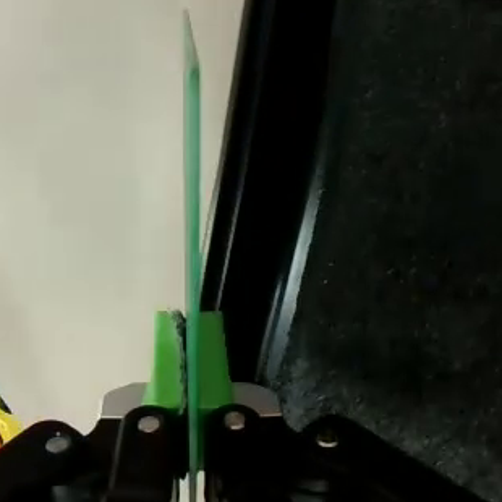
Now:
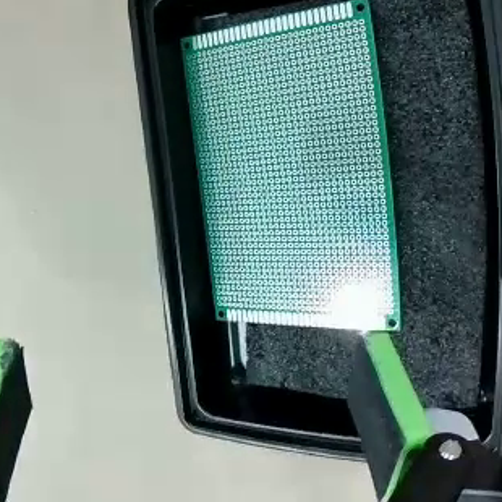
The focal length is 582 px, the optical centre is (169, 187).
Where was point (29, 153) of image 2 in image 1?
[141, 107]
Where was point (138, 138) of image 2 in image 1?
hidden
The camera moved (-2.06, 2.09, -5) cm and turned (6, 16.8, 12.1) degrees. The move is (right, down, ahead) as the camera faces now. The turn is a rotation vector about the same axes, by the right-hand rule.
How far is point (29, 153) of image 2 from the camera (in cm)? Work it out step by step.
In image 1: (141, 107)
Lens distortion: small
Without the rotation = (141, 107) rotated by (-6, -16.8, -12.1) degrees = (-46, 192)
Disparity in x = -46 - 29 = -75 px
Pixels from centre = -46 - 169 = -215 px
Depth = (focal length · move right - pixels from centre · move ahead) / disparity = (582 · (-2.06) - (-215) · (-5)) / (-75) = (-1198.92 - 1075) / (-75) = -2273.92 / (-75) = 30.3 cm
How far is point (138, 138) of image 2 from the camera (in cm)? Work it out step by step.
In image 1: hidden, so can't triangulate
Depth by eye ≈ 26.8 cm
